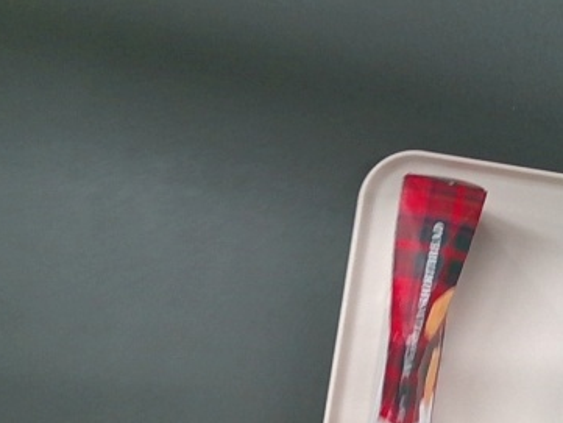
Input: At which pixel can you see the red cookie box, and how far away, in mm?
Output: (418, 369), 271 millimeters
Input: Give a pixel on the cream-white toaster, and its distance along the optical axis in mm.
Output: cream-white toaster not found
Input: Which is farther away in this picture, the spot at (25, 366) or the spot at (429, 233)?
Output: the spot at (25, 366)
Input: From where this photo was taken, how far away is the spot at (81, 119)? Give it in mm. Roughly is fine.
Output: 419 millimeters
